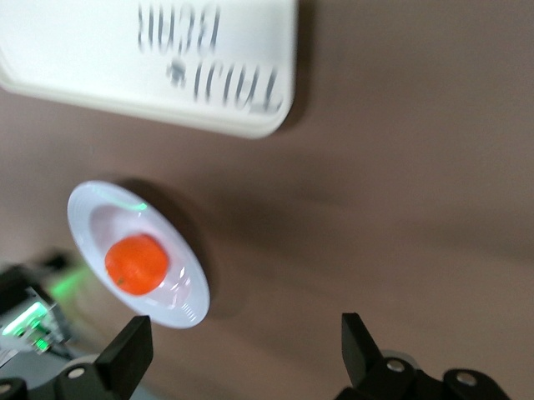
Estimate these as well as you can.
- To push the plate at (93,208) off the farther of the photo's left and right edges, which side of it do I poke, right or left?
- left
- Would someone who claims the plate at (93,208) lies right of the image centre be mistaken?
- yes
